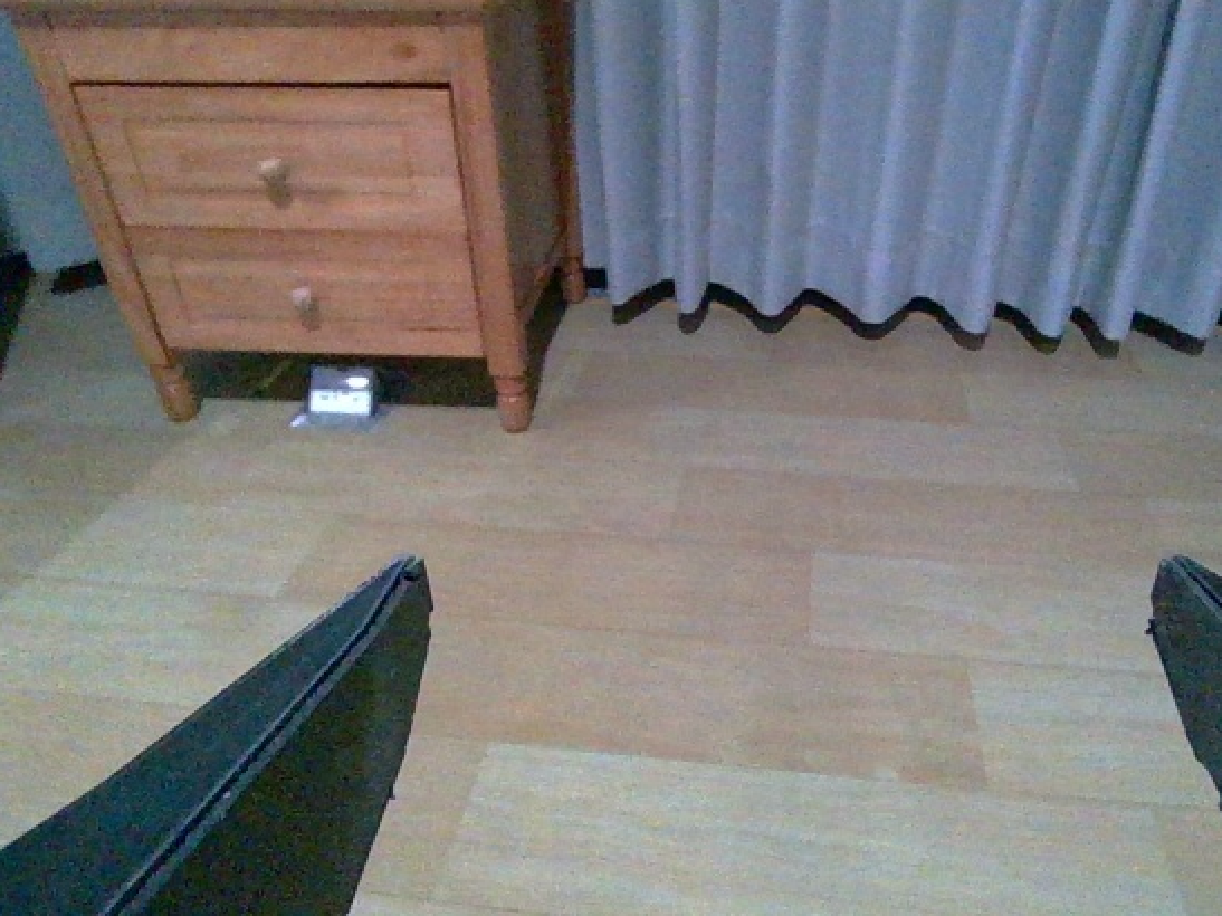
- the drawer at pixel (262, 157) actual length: 14 inches
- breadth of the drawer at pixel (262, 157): 5 inches
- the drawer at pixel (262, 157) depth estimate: 34 inches
